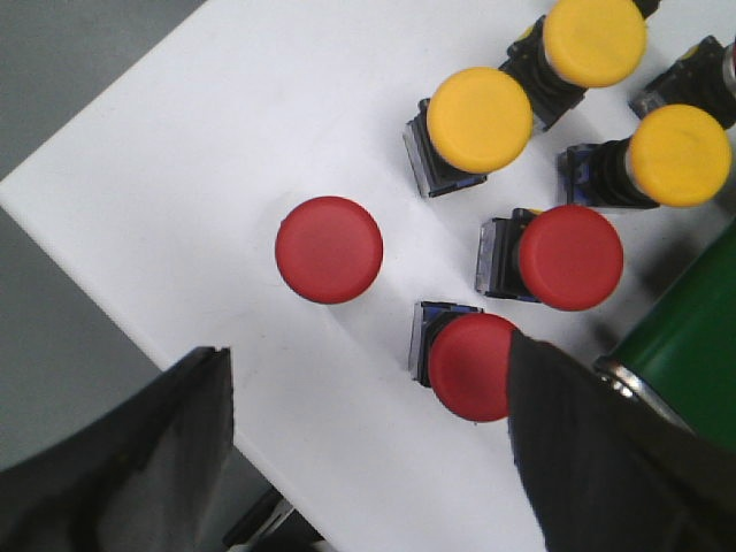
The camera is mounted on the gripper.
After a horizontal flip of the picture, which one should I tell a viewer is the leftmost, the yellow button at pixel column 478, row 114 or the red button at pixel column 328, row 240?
the yellow button
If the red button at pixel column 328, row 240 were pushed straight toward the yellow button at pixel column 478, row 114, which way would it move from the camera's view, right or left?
right
